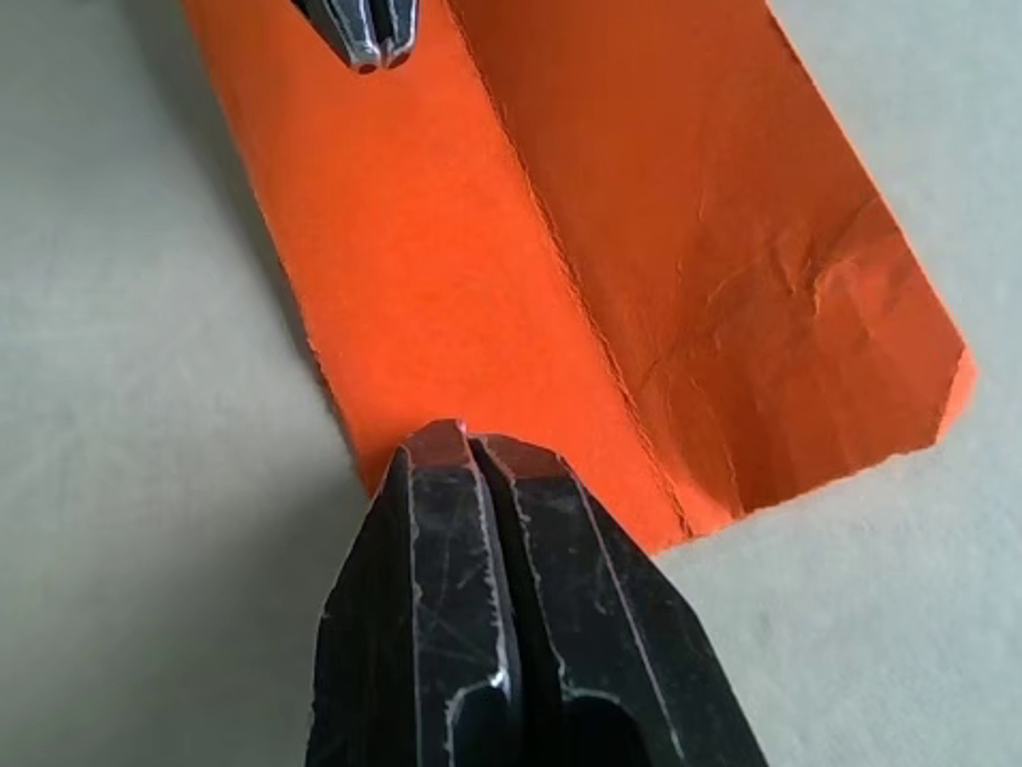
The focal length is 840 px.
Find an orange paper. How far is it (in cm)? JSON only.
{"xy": [593, 231], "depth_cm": 11.9}
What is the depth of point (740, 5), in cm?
11.0
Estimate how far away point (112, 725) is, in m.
0.097
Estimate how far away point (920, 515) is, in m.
0.106
